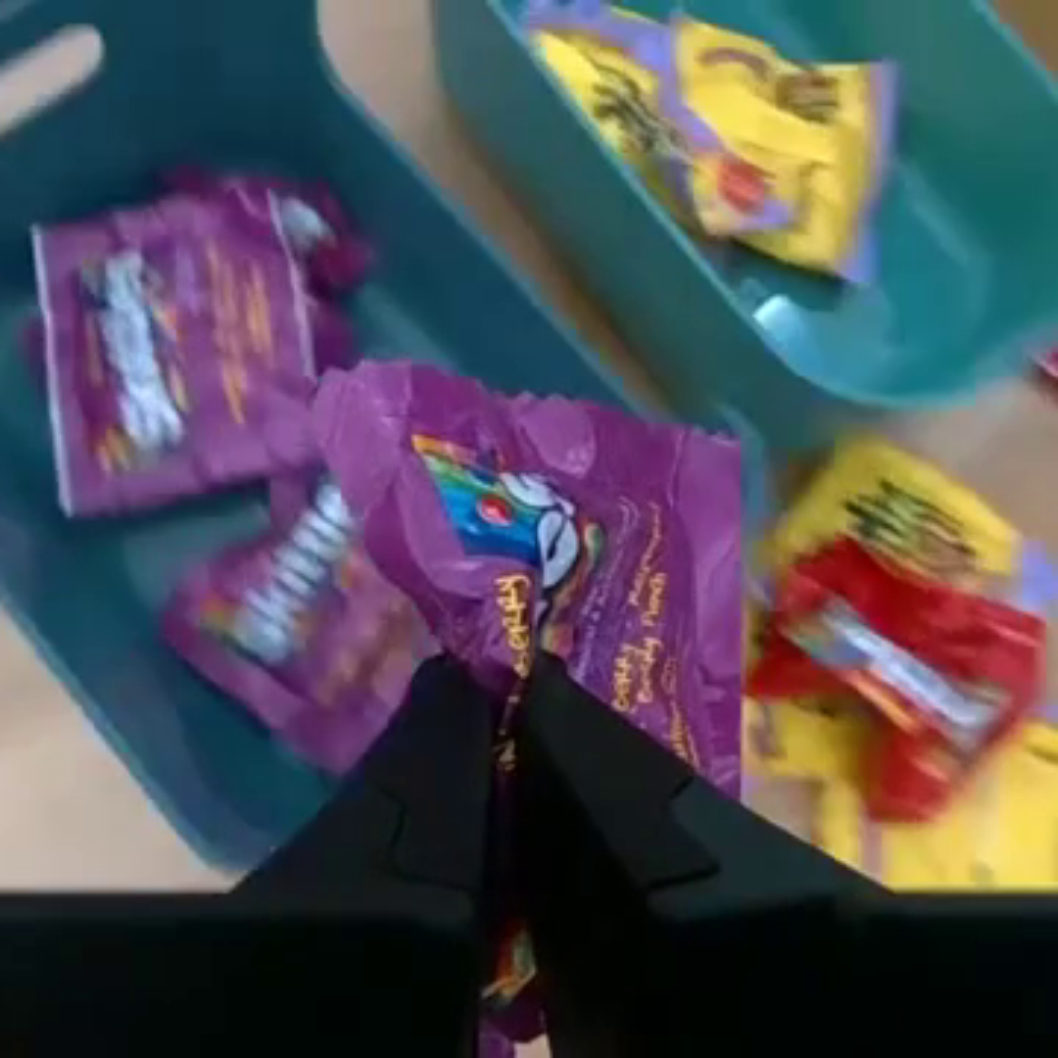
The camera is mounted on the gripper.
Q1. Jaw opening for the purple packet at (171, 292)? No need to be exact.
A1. 3 in

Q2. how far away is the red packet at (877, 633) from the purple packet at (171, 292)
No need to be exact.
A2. 8 in

